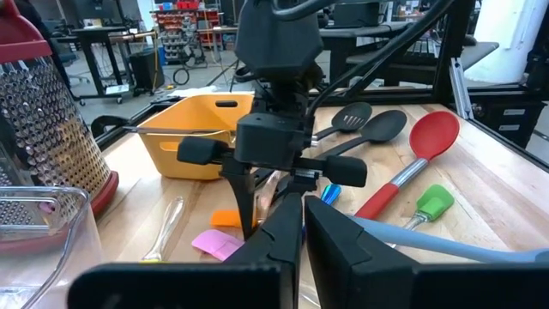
**How far off is pixel column 138, row 182 from whoever took this picture? Use a full sentence.**
The z-distance from the camera to pixel column 138, row 182 is 16.6 inches.

**How far off is pixel column 35, row 119 from whoever took this picture? Use a full sentence.**
The z-distance from the camera to pixel column 35, row 119 is 11.0 inches.

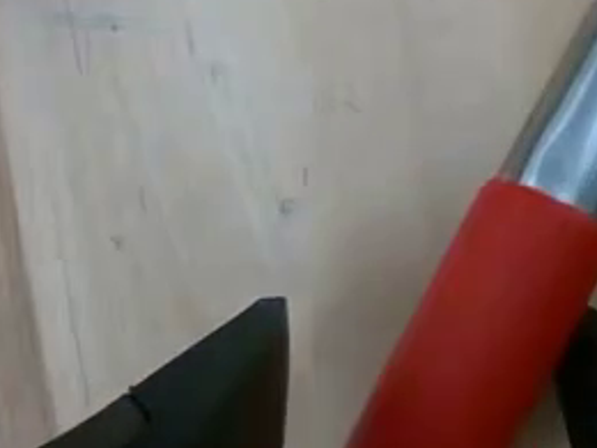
**How far off is pixel column 575, row 251 from whoever took this picture? Use a full sentence.**
The z-distance from the camera to pixel column 575, row 251 is 3.7 inches.

**How far off is pixel column 274, row 136 from whoever took this picture? Use a full sentence.**
The z-distance from the camera to pixel column 274, row 136 is 4.9 inches.

